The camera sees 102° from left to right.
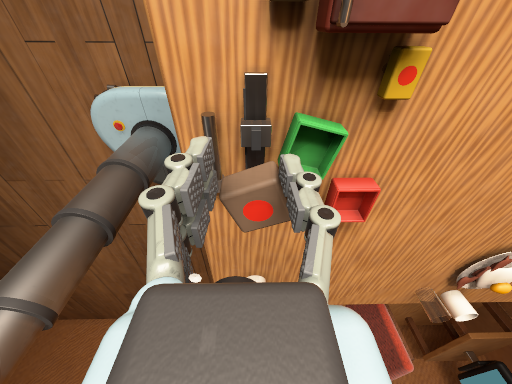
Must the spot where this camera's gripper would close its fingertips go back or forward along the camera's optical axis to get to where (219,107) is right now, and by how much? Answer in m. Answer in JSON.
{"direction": "forward", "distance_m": 0.207}

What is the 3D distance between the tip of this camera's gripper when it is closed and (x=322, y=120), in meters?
0.27

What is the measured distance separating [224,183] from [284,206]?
0.167 feet

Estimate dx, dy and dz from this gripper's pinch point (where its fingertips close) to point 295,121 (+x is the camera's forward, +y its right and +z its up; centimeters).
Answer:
(20.0, 7.1, 10.2)

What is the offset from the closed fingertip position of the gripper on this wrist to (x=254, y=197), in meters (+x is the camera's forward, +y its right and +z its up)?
(0.010, 0.005, -0.018)

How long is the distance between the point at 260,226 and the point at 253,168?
0.05 m

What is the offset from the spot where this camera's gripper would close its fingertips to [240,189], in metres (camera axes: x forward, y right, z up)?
(0.008, -0.005, -0.012)

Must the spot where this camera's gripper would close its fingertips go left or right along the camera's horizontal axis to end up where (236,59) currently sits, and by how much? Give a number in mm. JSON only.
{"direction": "left", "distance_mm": 23}

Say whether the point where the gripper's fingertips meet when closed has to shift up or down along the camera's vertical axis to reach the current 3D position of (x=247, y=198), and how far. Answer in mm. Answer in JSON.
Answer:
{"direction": "down", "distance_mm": 19}

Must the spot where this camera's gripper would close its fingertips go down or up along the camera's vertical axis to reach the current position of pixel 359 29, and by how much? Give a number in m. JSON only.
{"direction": "up", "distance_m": 0.177}

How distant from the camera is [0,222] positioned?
1.64 m

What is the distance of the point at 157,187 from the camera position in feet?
0.30

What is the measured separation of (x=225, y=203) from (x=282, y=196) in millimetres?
44

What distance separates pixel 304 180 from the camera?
12.1cm

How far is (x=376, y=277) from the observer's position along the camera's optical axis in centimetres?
73.2

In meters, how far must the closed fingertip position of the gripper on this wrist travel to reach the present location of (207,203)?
0.04

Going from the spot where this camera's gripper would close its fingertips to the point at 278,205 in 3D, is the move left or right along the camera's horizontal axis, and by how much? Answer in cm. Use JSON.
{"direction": "right", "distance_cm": 2.3}

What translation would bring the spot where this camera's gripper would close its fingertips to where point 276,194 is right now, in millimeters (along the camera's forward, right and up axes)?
(8, 21, -16)

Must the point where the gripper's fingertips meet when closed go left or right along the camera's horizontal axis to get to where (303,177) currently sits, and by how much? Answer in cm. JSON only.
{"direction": "right", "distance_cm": 3.4}

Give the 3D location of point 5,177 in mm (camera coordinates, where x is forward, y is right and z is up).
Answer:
(1369, -1647, 95)
